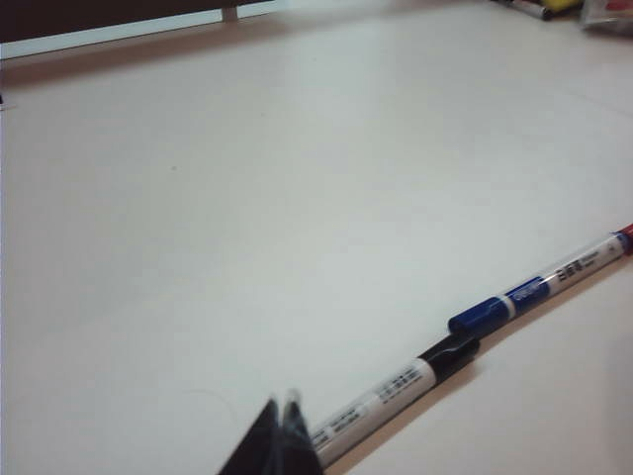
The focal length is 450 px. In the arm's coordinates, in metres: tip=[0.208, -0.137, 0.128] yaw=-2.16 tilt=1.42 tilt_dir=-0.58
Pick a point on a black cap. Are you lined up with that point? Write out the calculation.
Black cap: at (447, 356)
Spot straight below the gripper: below the picture
Offset right in the picture ≈ 0.063 m
Offset up in the picture ≈ 0.088 m
Picture right, in the arm's axes = (cos(yaw), sin(yaw)) = (cos(-2.16), sin(-2.16)) = (-0.556, -0.831)
Picture up, in the arm's axes = (-sin(yaw), cos(yaw)) = (0.831, -0.556)
Move = offset right × picture right + offset up × picture up = 0.063 × (-0.556, -0.831) + 0.088 × (0.831, -0.556) = (0.038, -0.101) m
New position = tip + move = (0.208, -0.137) + (0.038, -0.101) = (0.246, -0.238) m
Distance to move = √(0.038² + (-0.101)²) = 0.108 m
Lined up (within 0.02 m)? 0.108 ≥ 0.02, so no
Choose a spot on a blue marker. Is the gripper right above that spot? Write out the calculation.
Blue marker: at (489, 316)
Spot straight below the gripper: below the picture
Offset right in the picture ≈ 0.089 m
Offset up in the picture ≈ 0.113 m
Picture right, in the arm's axes = (cos(yaw), sin(yaw)) = (cos(-2.16), sin(-2.16)) = (-0.556, -0.831)
Picture up, in the arm's axes = (-sin(yaw), cos(yaw)) = (0.831, -0.556)
Move = offset right × picture right + offset up × picture up = 0.089 × (-0.556, -0.831) + 0.113 × (0.831, -0.556) = (0.044, -0.137) m
New position = tip + move = (0.208, -0.137) + (0.044, -0.137) = (0.252, -0.274) m
Distance to move = √(0.044² + (-0.137)²) = 0.144 m
Lined up (within 0.02 m)? 0.144 ≥ 0.02, so no
